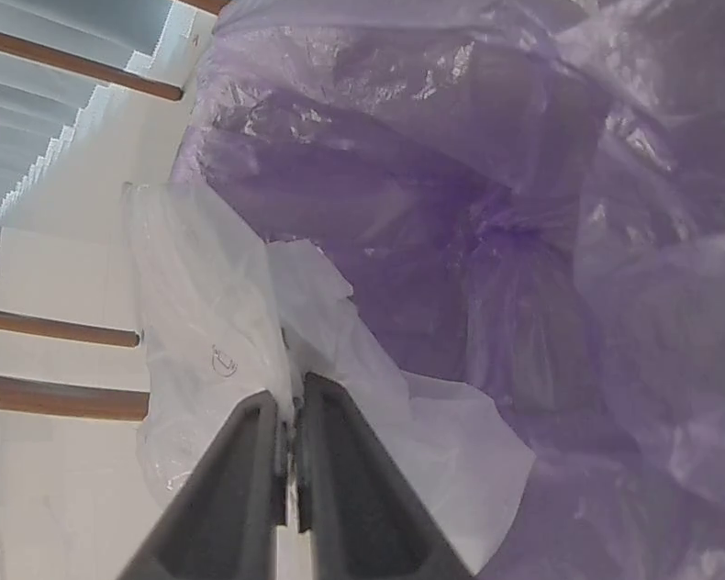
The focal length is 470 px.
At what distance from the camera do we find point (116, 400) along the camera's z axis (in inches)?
16.26

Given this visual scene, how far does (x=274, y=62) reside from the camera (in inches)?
5.61

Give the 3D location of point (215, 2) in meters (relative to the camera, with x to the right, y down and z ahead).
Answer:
(-0.154, -0.297, 0.420)

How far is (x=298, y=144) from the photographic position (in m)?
0.175

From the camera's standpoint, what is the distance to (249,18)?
0.435ft

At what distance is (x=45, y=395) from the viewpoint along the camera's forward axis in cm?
37.0

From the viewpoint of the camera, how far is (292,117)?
0.538ft

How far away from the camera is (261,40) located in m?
0.136

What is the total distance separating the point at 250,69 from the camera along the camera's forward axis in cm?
14.5

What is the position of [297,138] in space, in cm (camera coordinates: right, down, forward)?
(-2.4, -5.7, 17.2)

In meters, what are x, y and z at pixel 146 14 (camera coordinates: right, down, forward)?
(-0.390, -0.482, 0.699)

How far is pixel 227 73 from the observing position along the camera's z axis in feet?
0.490
